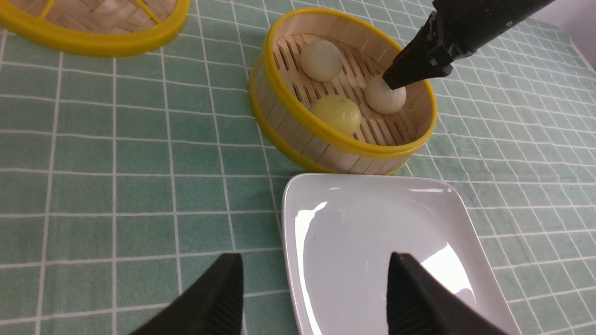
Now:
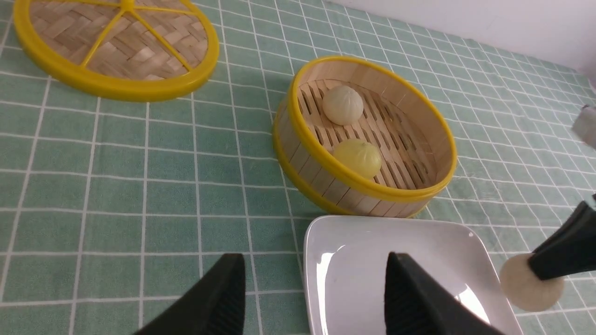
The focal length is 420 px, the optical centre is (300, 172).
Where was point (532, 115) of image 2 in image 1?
[513, 72]
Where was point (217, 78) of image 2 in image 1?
[188, 32]
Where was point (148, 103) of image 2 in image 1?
[115, 58]
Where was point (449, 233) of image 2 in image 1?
[428, 190]
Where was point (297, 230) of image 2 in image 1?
[275, 188]
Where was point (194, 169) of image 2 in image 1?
[166, 127]
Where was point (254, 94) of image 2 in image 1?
[229, 49]
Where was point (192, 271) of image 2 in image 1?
[167, 231]
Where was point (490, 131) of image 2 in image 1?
[471, 88]
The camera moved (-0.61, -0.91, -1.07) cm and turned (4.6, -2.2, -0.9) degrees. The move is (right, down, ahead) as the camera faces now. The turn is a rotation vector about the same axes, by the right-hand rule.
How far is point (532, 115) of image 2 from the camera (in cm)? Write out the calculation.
In image 1: (513, 72)
Lens distortion: small
Corrected for the turn = (513, 72) rotated by (-4.6, 2.2, 0.9) degrees = (531, 109)
Parallax in y = 109 - 115 = -6 px, too small to triangulate
Estimated depth ≈ 81.3 cm
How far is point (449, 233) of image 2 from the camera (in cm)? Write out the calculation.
In image 1: (428, 190)
Lens distortion: small
Corrected for the turn = (428, 190) rotated by (-4.6, 2.2, 0.9) degrees = (446, 227)
Parallax in y = 227 - 233 = -6 px, too small to triangulate
Estimated depth ≈ 49.6 cm
